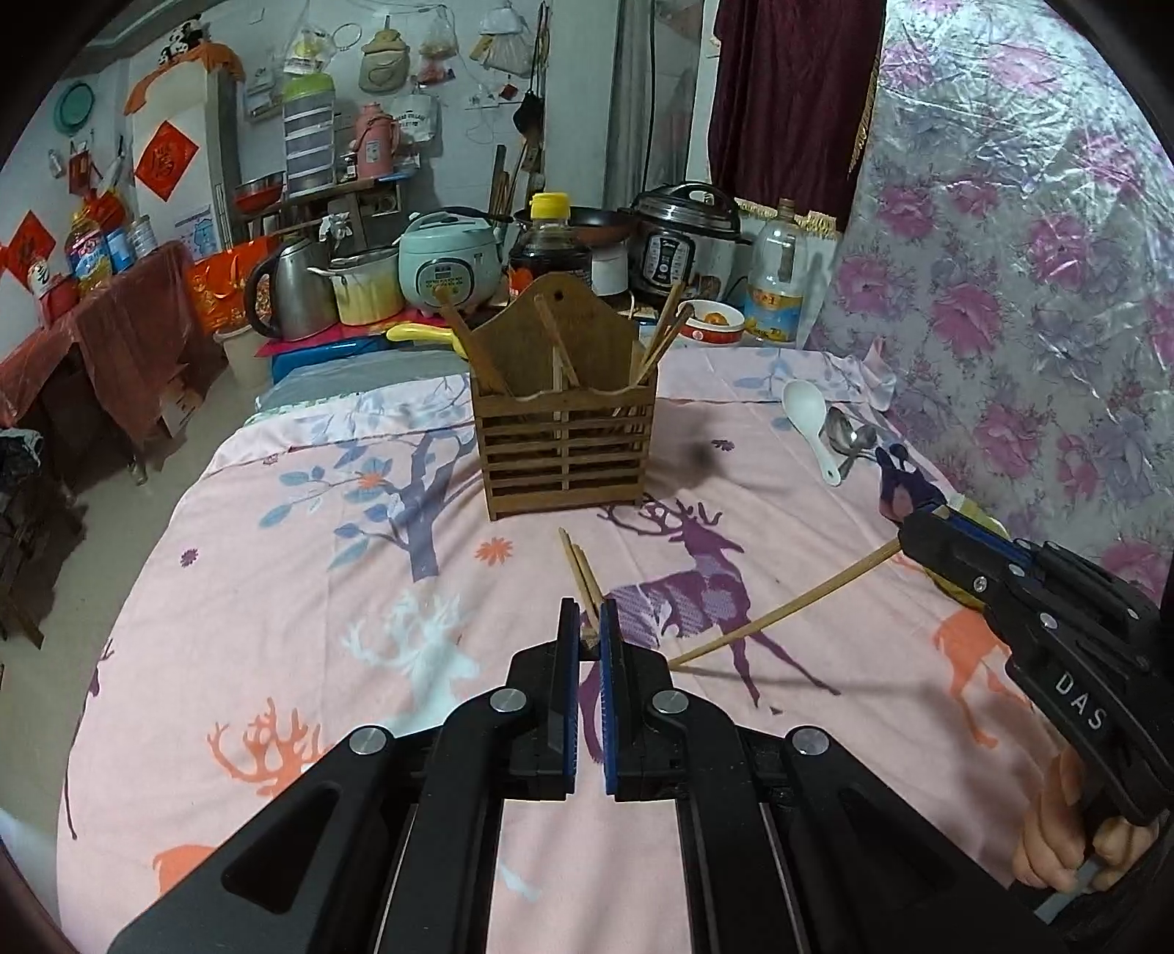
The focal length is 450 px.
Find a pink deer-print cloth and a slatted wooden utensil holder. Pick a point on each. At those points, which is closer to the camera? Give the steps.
Pink deer-print cloth: at (293, 587), depth ≈ 31.2 cm
Slatted wooden utensil holder: at (565, 439), depth ≈ 36.2 cm
Comparison: 31.2 < 36.2
Closer to the camera: pink deer-print cloth
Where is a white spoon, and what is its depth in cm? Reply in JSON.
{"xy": [807, 410], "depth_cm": 54.1}
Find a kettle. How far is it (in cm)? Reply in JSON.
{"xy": [290, 287], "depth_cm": 72.2}
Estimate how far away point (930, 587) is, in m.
0.328
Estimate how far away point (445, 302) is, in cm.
25.2
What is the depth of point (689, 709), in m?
0.075
